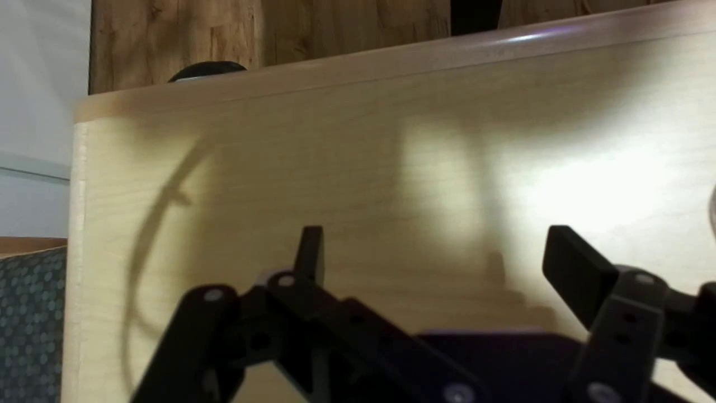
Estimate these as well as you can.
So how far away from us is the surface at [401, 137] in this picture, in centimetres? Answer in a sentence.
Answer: The camera is 23.3 cm from the surface at [401, 137].
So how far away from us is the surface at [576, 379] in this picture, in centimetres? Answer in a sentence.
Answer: The camera is 7.3 cm from the surface at [576, 379].
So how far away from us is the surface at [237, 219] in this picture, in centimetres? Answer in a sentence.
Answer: The camera is 24.9 cm from the surface at [237, 219].
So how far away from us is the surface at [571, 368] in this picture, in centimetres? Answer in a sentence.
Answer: The camera is 7.9 cm from the surface at [571, 368].
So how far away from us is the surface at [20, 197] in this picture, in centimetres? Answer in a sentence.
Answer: The camera is 89.8 cm from the surface at [20, 197].
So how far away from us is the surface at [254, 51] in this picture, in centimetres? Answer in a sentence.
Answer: The camera is 113.5 cm from the surface at [254, 51].
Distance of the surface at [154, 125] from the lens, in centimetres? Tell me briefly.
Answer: Depth: 27.2 cm.
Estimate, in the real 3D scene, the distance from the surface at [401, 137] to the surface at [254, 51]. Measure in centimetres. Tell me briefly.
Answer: About 102.9 cm.
